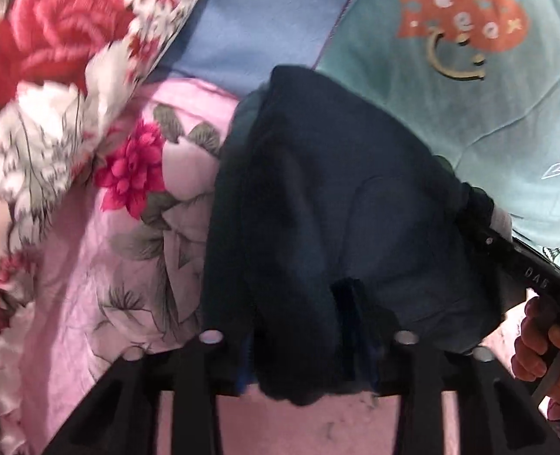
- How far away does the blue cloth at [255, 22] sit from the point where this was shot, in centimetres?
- Approximately 16.5 cm.
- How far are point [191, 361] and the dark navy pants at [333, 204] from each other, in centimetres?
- Roughly 8.9 cm.
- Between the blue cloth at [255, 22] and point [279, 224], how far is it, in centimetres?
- About 17.0 cm, straight-line.
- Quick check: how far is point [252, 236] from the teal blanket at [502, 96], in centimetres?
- Straight line: 31.3 cm.
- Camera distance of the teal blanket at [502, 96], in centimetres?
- That's 19.6 cm.
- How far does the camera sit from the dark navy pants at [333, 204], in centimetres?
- 12.1 cm, roughly.
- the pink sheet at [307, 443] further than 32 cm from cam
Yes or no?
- No
